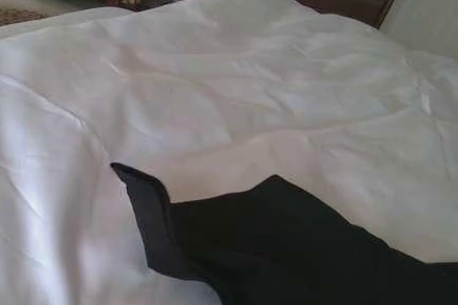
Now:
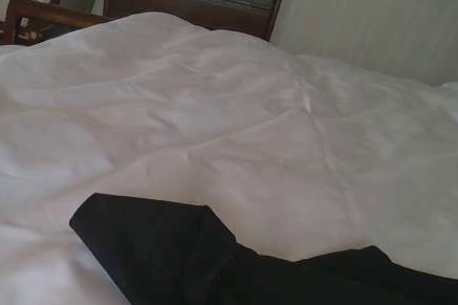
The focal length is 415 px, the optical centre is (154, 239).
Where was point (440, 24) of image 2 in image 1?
out of view
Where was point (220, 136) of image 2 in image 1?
[336, 125]
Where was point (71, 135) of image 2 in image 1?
[196, 103]
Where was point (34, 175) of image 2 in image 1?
[162, 136]
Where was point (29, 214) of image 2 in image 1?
[159, 173]
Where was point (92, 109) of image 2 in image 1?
[212, 80]
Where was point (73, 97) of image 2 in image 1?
[194, 66]
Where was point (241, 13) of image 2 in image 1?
out of view
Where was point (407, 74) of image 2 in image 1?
out of view
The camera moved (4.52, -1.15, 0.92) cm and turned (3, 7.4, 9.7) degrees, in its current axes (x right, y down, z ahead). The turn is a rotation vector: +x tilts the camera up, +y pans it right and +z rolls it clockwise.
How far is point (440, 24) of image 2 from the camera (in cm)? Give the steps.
Same point in image 1: out of view, so can't triangulate
Depth ~ 288.6 cm
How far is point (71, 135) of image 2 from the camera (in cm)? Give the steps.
Same point in image 1: (196, 103)
Lens distortion: small
With the camera's turn undone = (196, 103) rotated by (-3, -7.4, -9.7) degrees = (121, 126)
Disparity in x = 121 - 71 = 50 px
Pixels from centre = 121 - 154 = -33 px
Depth = (focal length * move right - pixels from centre * move ahead) / disparity = (415 * 4.52 - (-33) * 0.92) / 50 = (1875.8 - (-30.36)) / 50 = 1906.16 / 50 = 38.1 cm
